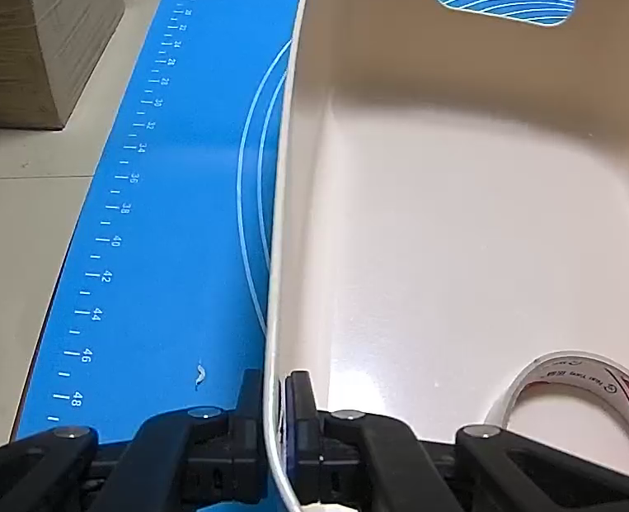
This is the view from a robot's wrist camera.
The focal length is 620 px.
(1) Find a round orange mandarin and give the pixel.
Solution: Round orange mandarin not found
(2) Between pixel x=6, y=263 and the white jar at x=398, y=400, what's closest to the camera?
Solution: Not in view
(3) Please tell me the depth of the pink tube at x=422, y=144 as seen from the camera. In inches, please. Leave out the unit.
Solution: Pink tube not visible
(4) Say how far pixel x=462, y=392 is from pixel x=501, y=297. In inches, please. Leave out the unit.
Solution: 2.1
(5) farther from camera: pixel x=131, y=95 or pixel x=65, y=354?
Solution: pixel x=131, y=95
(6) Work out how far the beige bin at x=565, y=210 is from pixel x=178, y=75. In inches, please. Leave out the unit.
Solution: 9.1
